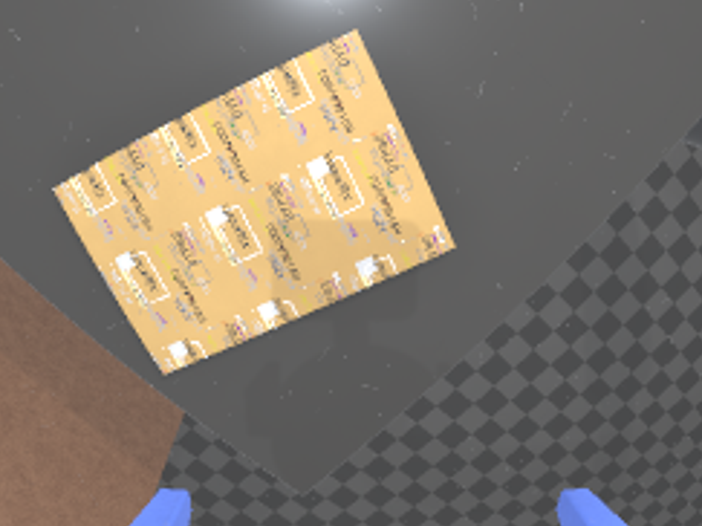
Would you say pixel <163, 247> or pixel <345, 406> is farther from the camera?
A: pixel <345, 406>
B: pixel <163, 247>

A

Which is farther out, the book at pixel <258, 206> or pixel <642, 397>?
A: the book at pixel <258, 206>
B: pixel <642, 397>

B

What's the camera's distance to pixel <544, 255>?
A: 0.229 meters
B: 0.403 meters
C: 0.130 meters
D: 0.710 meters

B

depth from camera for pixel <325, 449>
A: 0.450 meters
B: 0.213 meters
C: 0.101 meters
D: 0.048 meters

A

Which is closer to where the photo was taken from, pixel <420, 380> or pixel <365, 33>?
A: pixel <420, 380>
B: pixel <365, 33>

B

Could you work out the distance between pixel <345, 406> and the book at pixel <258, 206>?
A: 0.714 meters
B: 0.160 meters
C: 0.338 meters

B

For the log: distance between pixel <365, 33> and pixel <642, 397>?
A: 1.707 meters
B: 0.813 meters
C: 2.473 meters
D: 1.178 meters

D

